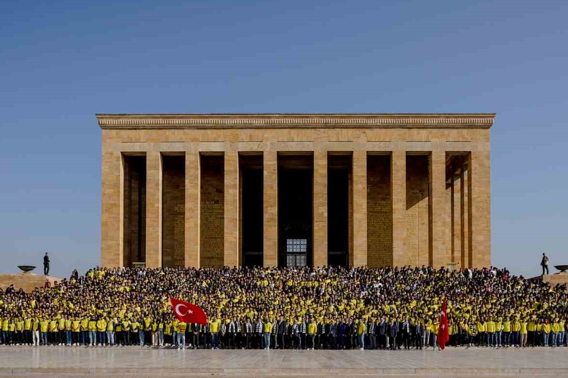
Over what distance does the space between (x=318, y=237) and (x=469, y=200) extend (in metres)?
10.3

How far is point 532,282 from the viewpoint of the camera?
32.7 m

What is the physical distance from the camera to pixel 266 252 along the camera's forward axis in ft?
131

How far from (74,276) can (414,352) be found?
64.7 feet

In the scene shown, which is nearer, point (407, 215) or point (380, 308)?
point (380, 308)

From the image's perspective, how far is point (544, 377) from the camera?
15.6 metres

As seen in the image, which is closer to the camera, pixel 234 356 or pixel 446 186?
pixel 234 356

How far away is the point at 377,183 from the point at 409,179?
2428 millimetres

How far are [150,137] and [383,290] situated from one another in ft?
64.8

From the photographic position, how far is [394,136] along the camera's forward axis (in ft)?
133

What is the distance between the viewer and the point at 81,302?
87.4 feet

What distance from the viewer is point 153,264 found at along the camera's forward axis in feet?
129

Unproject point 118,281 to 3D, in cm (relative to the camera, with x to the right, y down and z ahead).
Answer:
(-841, 470, 3111)

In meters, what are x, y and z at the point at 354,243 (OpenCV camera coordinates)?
(4.60, 3.52, 39.92)

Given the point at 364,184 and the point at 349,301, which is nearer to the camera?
the point at 349,301

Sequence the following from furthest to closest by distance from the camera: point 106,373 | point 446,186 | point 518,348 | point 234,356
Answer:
point 446,186 > point 518,348 > point 234,356 > point 106,373

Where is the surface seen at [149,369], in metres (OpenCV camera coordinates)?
(-3.51, 4.71, 15.92)

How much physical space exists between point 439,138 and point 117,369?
97.3 ft

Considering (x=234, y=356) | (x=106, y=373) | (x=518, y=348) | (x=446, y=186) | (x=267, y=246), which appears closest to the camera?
(x=106, y=373)

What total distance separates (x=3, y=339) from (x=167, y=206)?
66.6 feet

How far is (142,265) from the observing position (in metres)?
38.8

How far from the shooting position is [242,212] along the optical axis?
4496 cm

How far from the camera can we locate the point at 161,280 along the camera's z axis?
3104 cm
